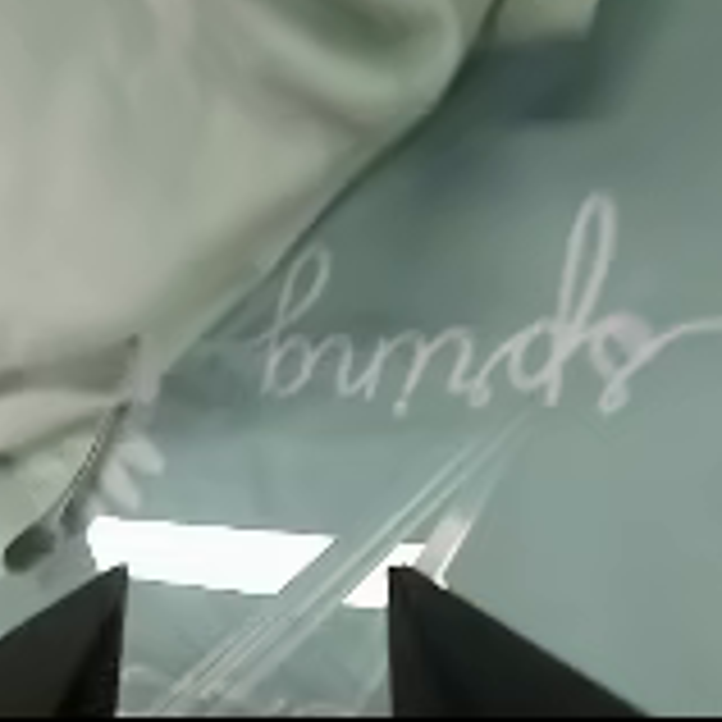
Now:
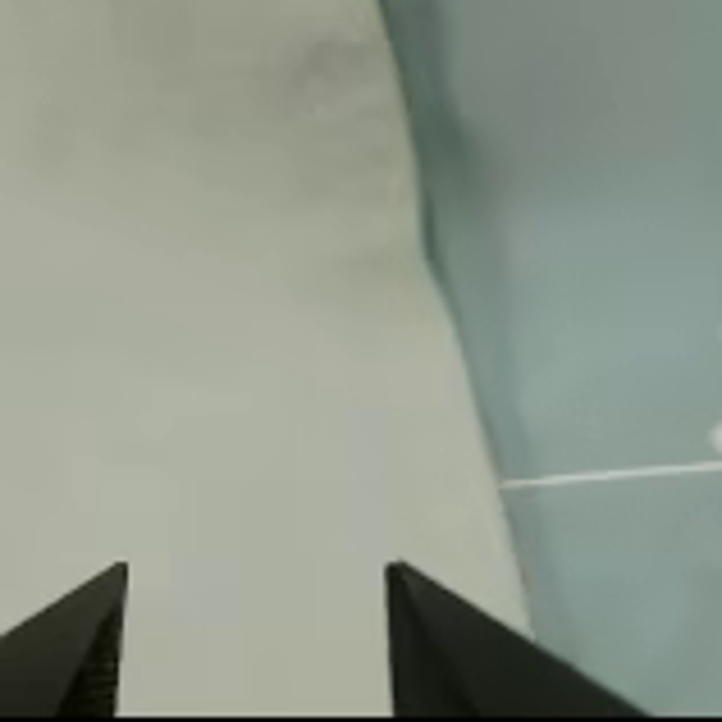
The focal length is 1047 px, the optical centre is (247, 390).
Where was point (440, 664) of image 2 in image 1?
on the gripper
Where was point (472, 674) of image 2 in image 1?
on the gripper
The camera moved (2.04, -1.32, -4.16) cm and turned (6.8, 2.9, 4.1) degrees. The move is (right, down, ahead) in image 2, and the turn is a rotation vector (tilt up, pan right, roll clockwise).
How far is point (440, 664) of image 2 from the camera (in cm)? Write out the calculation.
Match in image 1: it moves with the camera, so can't triangulate
Estimated depth ≈ 16.1 cm
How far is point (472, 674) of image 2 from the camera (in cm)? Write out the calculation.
Match in image 1: it moves with the camera, so can't triangulate
Estimated depth ≈ 14.8 cm
